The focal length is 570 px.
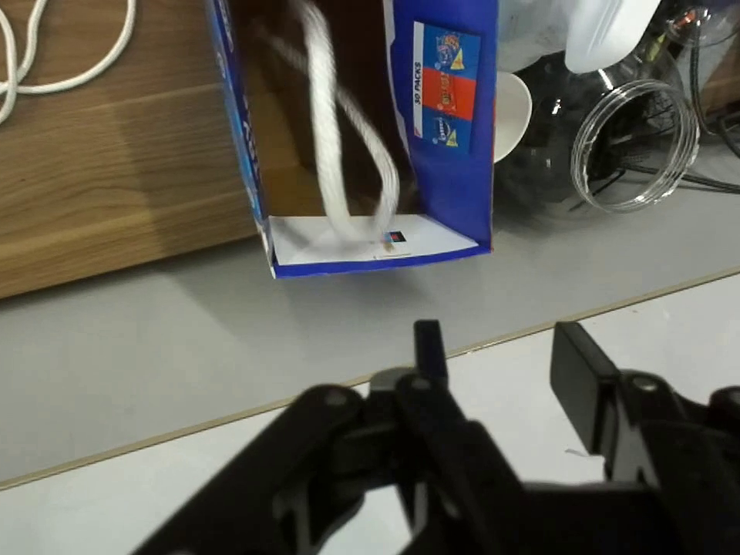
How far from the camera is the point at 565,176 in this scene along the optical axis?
54.5 cm

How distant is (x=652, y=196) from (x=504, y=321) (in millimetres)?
201

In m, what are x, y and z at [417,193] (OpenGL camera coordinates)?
(0.039, 0.069, -0.458)

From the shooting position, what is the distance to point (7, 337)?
1.809 feet

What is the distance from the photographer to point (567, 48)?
0.361 meters

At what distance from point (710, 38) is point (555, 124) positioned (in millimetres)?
183

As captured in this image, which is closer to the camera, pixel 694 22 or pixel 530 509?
pixel 530 509

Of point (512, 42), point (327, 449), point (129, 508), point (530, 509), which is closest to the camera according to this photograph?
point (530, 509)

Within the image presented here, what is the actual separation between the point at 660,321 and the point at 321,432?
42.6 centimetres

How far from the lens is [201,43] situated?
510 mm

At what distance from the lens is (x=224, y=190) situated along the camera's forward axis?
58.1 centimetres

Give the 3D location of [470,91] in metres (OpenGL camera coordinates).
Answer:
(0.065, 0.120, -0.362)

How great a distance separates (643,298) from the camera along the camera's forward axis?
0.481 meters

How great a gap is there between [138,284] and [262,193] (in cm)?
29.8

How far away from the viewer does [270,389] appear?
0.447 metres

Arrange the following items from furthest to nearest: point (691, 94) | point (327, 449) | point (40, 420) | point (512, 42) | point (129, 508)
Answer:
point (691, 94), point (40, 420), point (512, 42), point (129, 508), point (327, 449)

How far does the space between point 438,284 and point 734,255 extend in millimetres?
279

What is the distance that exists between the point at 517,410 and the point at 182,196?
0.383m

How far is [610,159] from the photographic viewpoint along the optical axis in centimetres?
59.7

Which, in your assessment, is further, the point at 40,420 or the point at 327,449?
the point at 40,420

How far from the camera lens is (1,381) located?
1.638ft

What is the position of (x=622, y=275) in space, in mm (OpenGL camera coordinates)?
(234, 2, -512)

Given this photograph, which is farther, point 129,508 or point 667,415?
point 129,508
